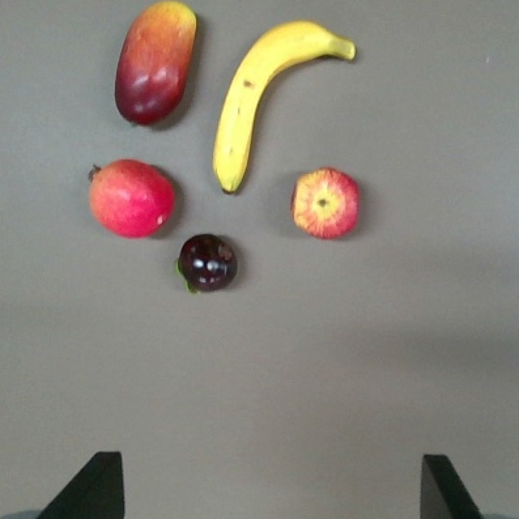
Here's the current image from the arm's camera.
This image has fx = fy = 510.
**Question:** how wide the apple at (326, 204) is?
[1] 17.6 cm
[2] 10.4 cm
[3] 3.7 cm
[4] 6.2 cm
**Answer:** [4] 6.2 cm

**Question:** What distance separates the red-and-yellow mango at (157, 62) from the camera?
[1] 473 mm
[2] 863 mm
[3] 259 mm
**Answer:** [1] 473 mm

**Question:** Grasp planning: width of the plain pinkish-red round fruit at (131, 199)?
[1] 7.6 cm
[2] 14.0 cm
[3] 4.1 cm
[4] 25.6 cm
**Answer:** [1] 7.6 cm

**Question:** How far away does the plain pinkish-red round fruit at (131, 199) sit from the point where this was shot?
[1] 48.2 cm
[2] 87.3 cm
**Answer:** [1] 48.2 cm

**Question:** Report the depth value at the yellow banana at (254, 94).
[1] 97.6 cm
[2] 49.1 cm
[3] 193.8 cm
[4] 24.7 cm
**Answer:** [2] 49.1 cm

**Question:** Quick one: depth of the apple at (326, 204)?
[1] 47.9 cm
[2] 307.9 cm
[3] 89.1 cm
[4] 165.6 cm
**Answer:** [1] 47.9 cm

